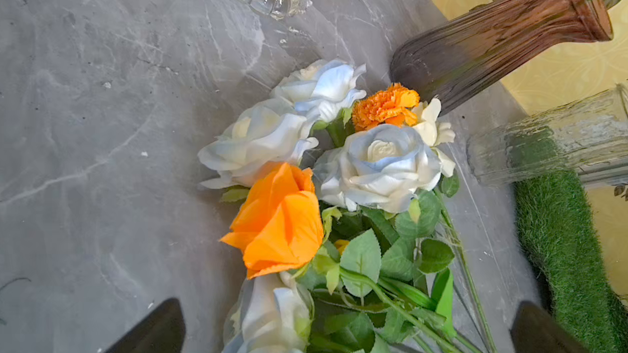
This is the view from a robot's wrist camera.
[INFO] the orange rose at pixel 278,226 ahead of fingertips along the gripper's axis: 0.085 m
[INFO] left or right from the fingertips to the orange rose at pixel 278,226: left
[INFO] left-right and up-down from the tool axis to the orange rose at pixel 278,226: left by 0.037 m and down by 0.045 m
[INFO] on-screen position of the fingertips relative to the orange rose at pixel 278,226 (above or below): below
